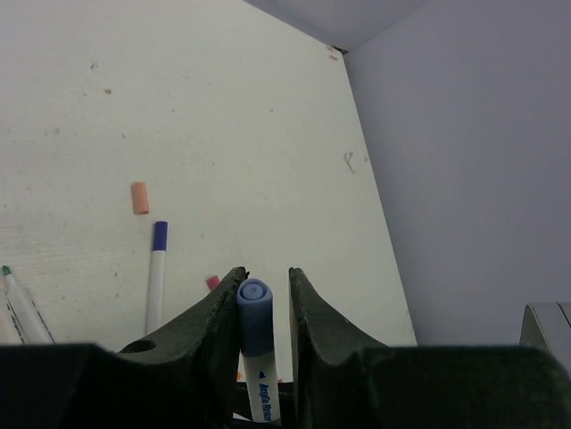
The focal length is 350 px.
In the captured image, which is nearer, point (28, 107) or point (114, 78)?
point (28, 107)

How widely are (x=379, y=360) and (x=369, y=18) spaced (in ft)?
2.667

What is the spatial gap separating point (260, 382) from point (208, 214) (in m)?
0.285

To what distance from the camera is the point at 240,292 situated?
120 mm

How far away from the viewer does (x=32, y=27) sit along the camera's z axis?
30.8 cm

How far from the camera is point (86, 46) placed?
341mm

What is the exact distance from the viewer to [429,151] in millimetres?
718

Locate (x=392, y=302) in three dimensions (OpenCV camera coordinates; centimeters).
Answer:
(19.5, 16.5, 67.0)

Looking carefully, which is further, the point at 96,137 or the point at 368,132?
the point at 368,132

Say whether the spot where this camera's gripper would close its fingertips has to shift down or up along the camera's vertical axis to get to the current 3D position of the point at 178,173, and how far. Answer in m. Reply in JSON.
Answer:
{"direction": "up", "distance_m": 0.072}

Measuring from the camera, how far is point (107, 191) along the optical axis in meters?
0.323

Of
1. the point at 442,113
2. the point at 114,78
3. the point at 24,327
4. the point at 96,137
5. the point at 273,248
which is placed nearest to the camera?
the point at 24,327

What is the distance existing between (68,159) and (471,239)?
0.670 meters

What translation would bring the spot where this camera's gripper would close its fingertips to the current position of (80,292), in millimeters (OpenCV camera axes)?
(-166, 38, 138)

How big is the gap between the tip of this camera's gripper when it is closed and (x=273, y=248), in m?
0.320

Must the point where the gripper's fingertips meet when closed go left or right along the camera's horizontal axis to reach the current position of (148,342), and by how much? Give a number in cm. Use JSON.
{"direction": "left", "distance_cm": 2.3}

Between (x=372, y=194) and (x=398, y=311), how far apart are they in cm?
23.9

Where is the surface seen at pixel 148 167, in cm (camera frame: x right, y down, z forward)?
(-14.8, -5.1, 35.9)

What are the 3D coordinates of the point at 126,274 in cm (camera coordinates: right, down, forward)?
(-15.1, 5.3, 31.7)

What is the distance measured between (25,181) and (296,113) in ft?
1.340

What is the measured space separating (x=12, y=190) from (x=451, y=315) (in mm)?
733

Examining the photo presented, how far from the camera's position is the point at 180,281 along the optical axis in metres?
0.355

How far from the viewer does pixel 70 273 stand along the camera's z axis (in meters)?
0.284

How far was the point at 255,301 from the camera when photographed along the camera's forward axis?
116mm

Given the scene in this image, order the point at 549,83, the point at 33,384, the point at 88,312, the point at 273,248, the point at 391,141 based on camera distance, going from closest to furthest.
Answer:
1. the point at 33,384
2. the point at 88,312
3. the point at 273,248
4. the point at 549,83
5. the point at 391,141

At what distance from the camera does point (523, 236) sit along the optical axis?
2.038 feet

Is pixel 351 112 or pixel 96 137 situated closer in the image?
pixel 96 137
